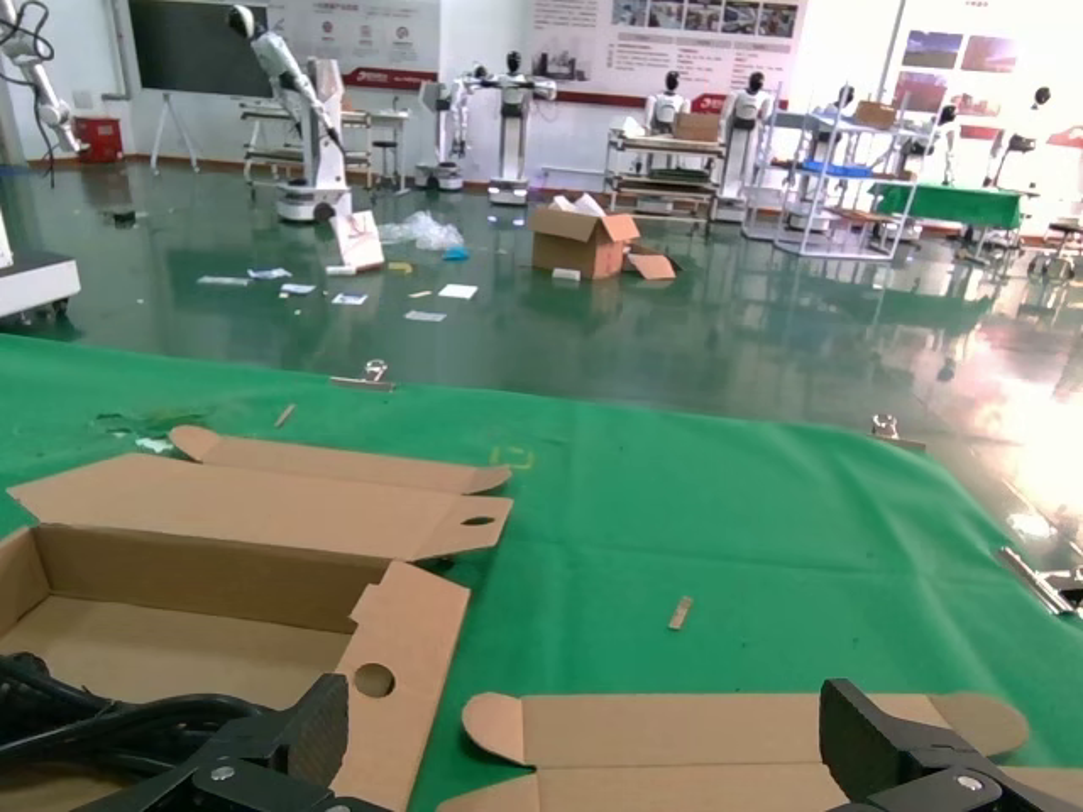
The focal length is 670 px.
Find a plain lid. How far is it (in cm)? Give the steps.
Pixel: (212, 449)
Edges: (174, 442), (501, 483)
Apparent size = √((501 - 174)² + (483 - 442)²) = 330 px
Real size ≈ 29.4 cm
Distance from the camera = focal length × real size / apparent size = 670 × 29.4 / 330 = 59.7 cm
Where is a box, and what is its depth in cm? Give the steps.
Pixel: (584, 244)
Edges: (534, 240), (623, 248)
Apparent size = √((623 - 534)² + (248 - 240)²) = 89 px
Real size ≈ 54.7 cm
Distance from the camera = focal length × real size / apparent size = 670 × 54.7 / 89 = 411.8 cm
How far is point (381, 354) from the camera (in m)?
2.819
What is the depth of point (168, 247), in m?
3.857
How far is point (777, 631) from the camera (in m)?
0.434
